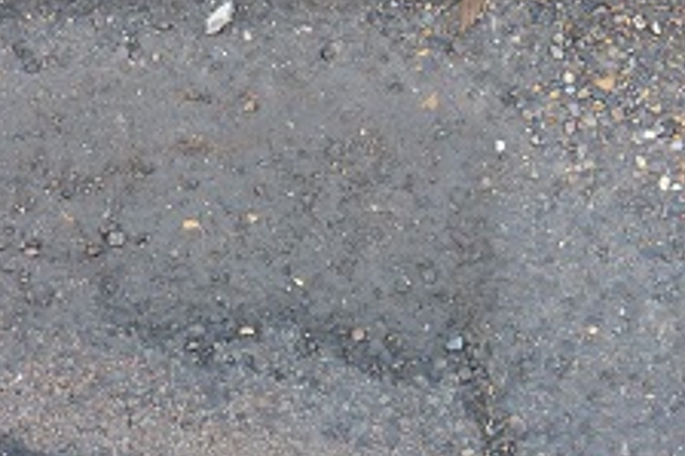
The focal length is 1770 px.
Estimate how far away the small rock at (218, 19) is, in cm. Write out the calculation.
Edges: (205, 33), (234, 3)
Real size ≈ 3.9 cm
Size in the image = √((234 − 205)² + (33 − 3)²) = 42 px
Depth = focal length × real size / size in the image = 1770 × 3.9 / 42 = 164.4 cm
